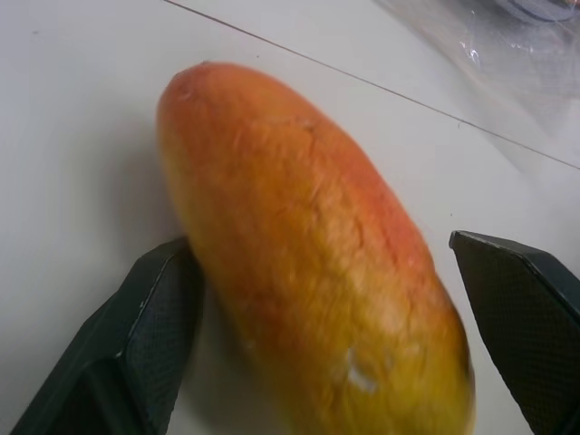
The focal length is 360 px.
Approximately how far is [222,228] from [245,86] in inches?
1.18

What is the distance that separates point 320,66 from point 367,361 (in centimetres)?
13.4

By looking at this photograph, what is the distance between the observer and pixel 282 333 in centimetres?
6.0

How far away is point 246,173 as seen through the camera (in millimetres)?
65

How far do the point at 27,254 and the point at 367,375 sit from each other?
0.271 feet

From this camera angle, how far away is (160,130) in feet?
0.26

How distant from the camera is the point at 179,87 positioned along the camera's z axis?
0.08 metres

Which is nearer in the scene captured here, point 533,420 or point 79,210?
point 533,420

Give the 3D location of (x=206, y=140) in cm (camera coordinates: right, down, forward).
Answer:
(-1.6, -1.5, 6.9)

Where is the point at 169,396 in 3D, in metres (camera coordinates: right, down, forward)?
(-0.023, 0.033, 0.067)

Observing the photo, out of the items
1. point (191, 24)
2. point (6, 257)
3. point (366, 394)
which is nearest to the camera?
point (366, 394)

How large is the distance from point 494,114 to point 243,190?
0.20 metres

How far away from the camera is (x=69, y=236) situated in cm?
9.0

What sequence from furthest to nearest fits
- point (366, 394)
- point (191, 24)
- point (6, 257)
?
point (191, 24) > point (6, 257) > point (366, 394)

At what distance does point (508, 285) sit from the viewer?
0.07m

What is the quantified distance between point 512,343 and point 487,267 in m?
0.02

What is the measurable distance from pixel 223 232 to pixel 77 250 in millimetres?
48

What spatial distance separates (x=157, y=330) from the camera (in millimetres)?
64

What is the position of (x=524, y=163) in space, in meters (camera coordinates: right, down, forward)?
(0.136, -0.032, 0.206)

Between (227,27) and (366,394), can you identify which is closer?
(366,394)

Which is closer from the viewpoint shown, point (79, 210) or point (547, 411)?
point (547, 411)

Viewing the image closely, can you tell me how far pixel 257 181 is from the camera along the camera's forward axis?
0.211 ft

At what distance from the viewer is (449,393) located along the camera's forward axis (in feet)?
0.21
